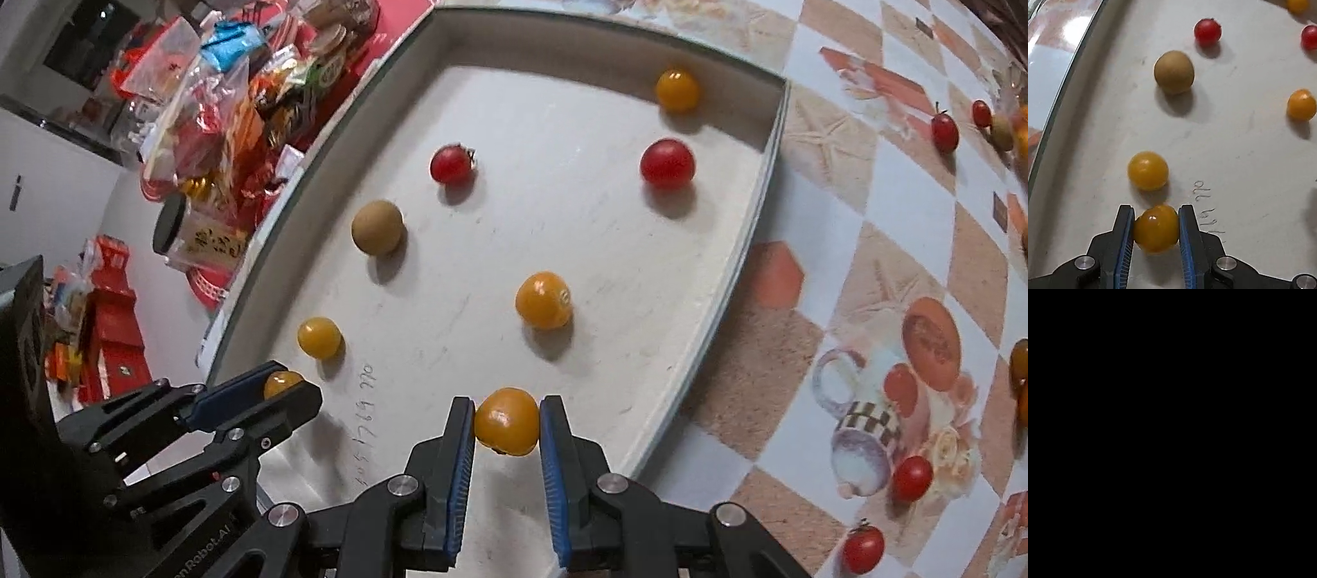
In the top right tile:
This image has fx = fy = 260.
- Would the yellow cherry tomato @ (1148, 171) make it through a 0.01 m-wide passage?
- no
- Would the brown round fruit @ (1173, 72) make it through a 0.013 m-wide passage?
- no
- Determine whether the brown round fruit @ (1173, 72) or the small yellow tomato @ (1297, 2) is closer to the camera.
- the brown round fruit
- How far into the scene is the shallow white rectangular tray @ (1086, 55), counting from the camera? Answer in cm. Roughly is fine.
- 15 cm
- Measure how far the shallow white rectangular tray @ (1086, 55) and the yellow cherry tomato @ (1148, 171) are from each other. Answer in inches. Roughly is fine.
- 3 in
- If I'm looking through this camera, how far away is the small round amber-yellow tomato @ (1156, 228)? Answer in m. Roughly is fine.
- 0.11 m
